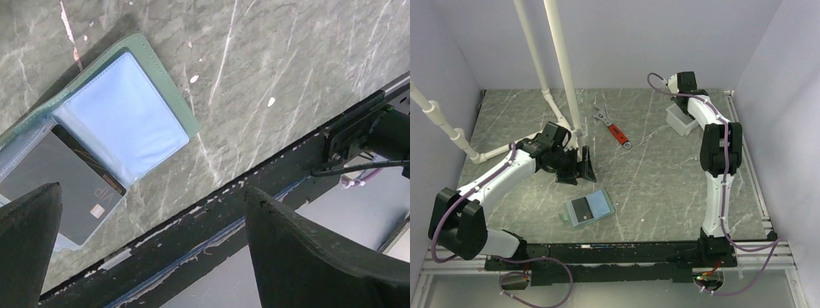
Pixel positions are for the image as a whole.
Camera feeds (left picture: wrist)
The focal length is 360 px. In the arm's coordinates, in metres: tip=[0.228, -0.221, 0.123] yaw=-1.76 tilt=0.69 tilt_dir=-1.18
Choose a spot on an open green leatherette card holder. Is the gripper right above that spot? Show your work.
Open green leatherette card holder: pixel (147, 56)
Going straight down, the gripper lands at: (62, 108)
Gap right in the image ~ 0.058 m
Gap up in the image ~ 0.024 m
Image right, in the arm's axes = (cos(yaw), sin(yaw)) = (cos(-1.76), sin(-1.76)) = (-0.188, -0.982)
Image up, in the arm's axes = (-sin(yaw), cos(yaw)) = (0.982, -0.188)
Move = gap right * image right + gap up * image up = 0.058 * (-0.188, -0.982) + 0.024 * (0.982, -0.188) = (0.013, -0.061) m
Goal = tip + move = (0.228, -0.221) + (0.013, -0.061) = (0.241, -0.282) m
Length of the move = sqrt(0.013**2 + (-0.061)**2) = 0.062 m
Lined up (within 0.02 m)? 0.062 >= 0.02, so no
